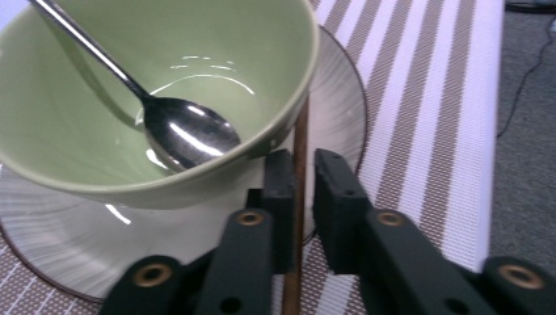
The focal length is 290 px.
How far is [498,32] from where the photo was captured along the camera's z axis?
205mm

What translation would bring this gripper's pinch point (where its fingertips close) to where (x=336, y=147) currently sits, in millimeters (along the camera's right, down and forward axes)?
(20, -11, 29)

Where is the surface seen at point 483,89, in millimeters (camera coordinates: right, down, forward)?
(131, -42, 180)

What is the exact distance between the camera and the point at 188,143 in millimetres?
124

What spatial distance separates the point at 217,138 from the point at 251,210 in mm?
62

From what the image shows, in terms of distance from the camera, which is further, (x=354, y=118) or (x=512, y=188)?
(x=512, y=188)

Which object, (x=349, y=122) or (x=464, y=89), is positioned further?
(x=464, y=89)

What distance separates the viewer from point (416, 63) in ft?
0.631

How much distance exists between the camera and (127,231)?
0.133 m

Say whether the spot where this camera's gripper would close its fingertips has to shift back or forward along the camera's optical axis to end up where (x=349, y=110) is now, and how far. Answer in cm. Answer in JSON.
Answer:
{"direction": "forward", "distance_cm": 3.2}

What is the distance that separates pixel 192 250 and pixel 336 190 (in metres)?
0.082

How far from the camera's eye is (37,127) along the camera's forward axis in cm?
10.8

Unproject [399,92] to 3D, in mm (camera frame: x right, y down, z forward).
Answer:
(78, -41, 181)

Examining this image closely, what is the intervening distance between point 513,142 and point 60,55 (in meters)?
1.148

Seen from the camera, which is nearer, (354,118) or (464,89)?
(354,118)

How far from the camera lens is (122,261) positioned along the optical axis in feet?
0.398

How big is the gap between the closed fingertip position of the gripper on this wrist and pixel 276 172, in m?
0.032

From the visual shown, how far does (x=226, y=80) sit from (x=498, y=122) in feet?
3.667

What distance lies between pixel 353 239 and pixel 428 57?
0.563ft

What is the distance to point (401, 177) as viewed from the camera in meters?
0.152

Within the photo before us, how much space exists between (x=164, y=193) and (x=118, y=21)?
0.352 ft

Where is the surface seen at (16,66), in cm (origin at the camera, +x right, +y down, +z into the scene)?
(-10.2, -3.5, 11.1)

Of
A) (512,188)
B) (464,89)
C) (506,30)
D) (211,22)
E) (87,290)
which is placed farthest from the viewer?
(506,30)

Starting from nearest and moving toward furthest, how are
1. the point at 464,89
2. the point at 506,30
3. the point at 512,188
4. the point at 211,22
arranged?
the point at 211,22 → the point at 464,89 → the point at 512,188 → the point at 506,30

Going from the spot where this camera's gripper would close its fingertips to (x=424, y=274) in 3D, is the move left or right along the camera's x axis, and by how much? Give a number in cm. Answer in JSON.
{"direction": "right", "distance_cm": 1.8}

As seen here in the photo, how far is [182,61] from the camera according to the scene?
16.5 cm

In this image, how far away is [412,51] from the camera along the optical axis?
0.649 feet
